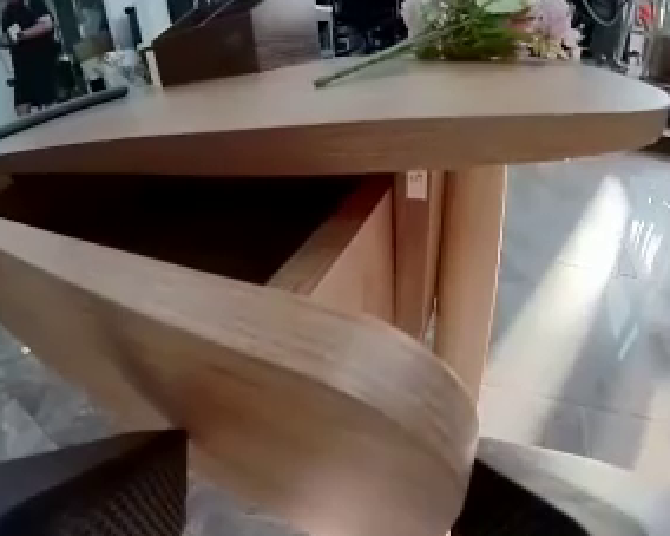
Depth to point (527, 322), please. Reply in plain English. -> From the viewpoint of this photo, point (527, 322) is 613 mm away.
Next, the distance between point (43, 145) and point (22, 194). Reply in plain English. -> The actual distance between point (43, 145) and point (22, 194) is close to 95 mm.
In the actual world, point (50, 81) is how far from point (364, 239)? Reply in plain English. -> Between point (50, 81) and point (364, 239), the distance is 4143 mm.
